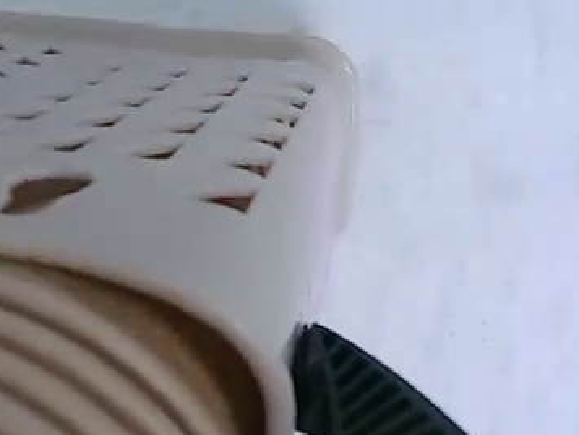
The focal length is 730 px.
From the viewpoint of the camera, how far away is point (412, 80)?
0.852 ft

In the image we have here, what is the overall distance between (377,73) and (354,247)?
63 millimetres

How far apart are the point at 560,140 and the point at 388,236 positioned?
0.070m

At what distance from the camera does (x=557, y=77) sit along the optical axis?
259 mm

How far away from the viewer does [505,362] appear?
26.9 cm

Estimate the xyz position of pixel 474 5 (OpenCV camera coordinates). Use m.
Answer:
(0.065, -0.074, 0.257)

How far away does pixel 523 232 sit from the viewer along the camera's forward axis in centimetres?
26.5

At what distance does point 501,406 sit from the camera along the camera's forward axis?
27.0 centimetres

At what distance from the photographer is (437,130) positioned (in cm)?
26.1

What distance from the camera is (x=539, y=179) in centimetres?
26.2

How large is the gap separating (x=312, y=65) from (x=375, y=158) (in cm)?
4.1

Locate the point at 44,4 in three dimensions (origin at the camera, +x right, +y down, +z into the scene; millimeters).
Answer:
(-86, -75, 261)

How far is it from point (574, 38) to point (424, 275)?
0.099 metres

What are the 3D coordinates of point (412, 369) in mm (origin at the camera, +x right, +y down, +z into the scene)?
(46, 56, 270)

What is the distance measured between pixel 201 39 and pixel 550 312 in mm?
159

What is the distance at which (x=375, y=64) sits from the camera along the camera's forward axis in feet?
0.852

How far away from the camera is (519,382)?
0.269 meters
